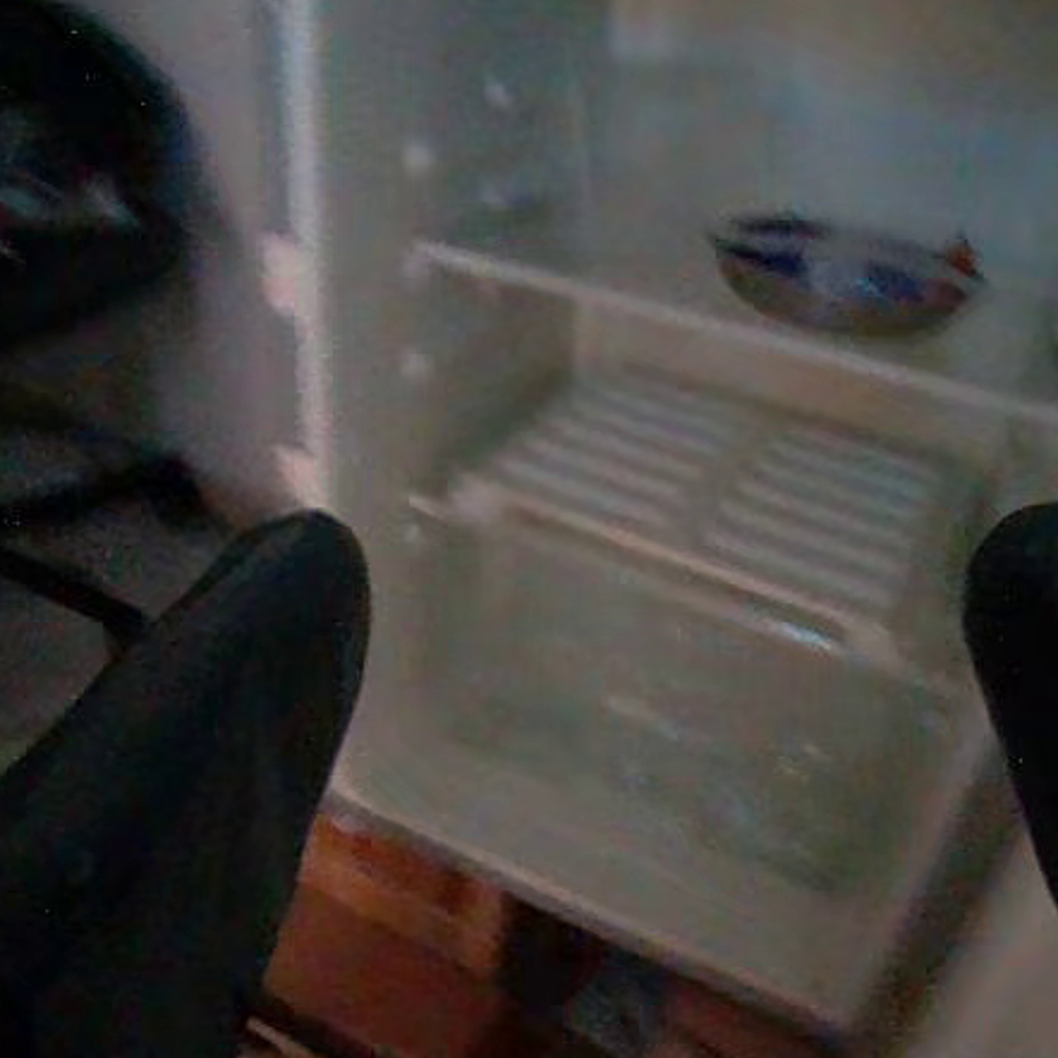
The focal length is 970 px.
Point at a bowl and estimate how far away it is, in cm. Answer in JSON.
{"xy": [822, 276], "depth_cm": 44.6}
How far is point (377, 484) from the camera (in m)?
0.562
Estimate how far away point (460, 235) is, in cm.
53.8
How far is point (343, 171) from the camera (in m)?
0.453
